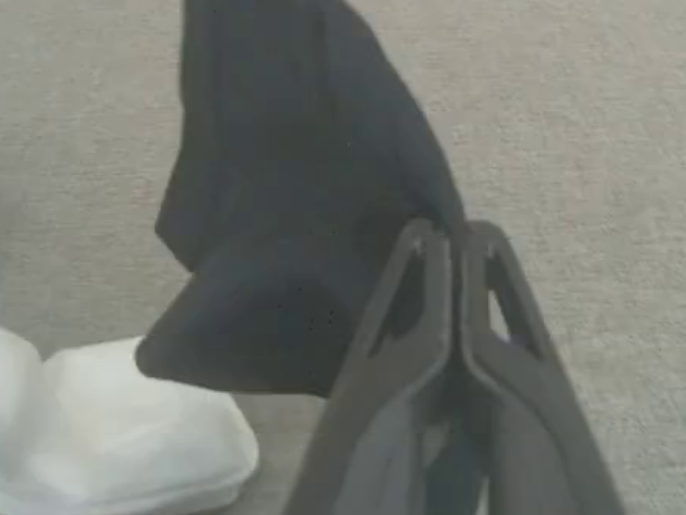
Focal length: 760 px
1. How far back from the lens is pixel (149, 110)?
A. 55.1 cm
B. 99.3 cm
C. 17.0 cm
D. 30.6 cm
D
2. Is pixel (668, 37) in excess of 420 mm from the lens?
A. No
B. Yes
A
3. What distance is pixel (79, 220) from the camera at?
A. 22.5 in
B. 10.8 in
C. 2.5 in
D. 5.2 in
B
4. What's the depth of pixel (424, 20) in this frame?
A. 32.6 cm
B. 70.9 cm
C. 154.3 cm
A
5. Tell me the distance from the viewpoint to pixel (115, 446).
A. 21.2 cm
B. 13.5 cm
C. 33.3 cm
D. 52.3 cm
A
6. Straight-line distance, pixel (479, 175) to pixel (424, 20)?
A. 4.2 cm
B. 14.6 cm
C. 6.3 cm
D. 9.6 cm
D
